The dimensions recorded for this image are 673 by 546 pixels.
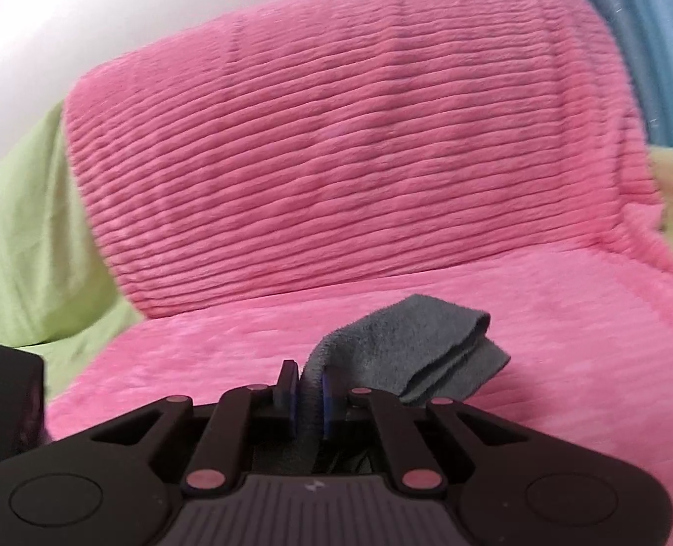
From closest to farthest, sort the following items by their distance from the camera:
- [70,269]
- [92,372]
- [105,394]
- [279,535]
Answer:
[279,535], [105,394], [92,372], [70,269]

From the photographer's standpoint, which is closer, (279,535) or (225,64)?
(279,535)

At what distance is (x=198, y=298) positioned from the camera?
502 millimetres

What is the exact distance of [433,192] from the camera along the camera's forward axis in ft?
1.42

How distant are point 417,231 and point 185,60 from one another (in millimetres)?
380

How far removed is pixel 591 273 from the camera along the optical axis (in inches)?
14.25

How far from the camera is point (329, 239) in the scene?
1.492 feet

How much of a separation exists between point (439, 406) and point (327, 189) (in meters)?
0.38

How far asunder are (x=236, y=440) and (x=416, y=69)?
44.4cm

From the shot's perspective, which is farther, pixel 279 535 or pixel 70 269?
pixel 70 269

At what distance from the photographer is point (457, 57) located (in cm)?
38.2

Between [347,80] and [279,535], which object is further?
[347,80]

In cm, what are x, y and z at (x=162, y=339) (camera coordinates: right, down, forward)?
(-23.4, 9.0, 45.5)

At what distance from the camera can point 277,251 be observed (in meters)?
0.46

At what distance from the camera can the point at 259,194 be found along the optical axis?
0.44 meters

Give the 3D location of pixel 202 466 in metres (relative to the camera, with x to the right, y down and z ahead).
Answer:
(-0.023, 0.034, 0.056)

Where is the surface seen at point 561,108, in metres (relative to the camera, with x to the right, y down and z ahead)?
(0.303, -0.220, 0.390)

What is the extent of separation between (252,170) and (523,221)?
0.35 meters

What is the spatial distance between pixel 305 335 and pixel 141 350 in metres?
0.24

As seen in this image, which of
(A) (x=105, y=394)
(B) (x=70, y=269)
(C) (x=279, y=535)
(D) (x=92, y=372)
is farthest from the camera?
(B) (x=70, y=269)

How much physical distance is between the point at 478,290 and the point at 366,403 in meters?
0.34

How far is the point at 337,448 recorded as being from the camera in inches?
3.62

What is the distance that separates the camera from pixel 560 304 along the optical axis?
1.082 feet
